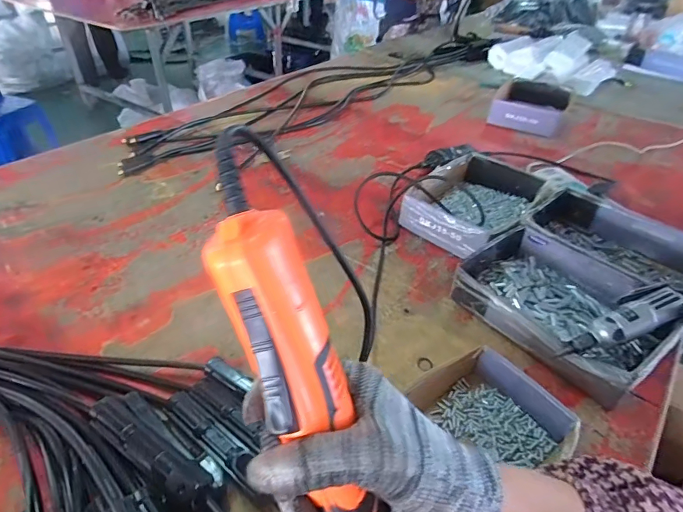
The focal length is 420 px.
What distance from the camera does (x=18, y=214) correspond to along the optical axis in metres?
0.773

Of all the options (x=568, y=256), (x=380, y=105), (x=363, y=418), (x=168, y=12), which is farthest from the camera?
(x=168, y=12)

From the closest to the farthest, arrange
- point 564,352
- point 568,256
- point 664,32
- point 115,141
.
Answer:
point 564,352 → point 568,256 → point 115,141 → point 664,32

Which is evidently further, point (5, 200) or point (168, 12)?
point (168, 12)

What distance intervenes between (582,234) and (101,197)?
921mm

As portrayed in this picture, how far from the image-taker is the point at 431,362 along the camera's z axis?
1.843ft

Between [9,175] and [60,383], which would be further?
[9,175]

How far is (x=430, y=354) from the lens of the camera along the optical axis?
56.8 cm

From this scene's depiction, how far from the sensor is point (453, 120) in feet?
4.131

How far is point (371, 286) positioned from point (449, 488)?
46.9cm

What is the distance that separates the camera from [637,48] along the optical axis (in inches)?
82.99

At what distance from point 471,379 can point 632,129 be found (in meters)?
1.195

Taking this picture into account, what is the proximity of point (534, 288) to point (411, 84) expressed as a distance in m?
1.057

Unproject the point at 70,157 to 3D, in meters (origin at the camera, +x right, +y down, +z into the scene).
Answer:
(-0.633, -0.230, 0.953)

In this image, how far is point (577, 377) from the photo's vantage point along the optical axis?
53.4 centimetres

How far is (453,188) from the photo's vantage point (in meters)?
0.892

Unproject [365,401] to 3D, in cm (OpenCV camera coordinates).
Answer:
(1.2, 7.4, 21.7)

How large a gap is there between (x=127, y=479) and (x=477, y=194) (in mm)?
770

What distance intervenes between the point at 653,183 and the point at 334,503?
3.643 ft

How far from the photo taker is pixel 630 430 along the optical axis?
501mm

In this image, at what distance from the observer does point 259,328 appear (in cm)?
18.3

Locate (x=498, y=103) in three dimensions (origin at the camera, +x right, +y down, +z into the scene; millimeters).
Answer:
(427, -419, 1190)

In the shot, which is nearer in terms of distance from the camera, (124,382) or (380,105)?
(124,382)
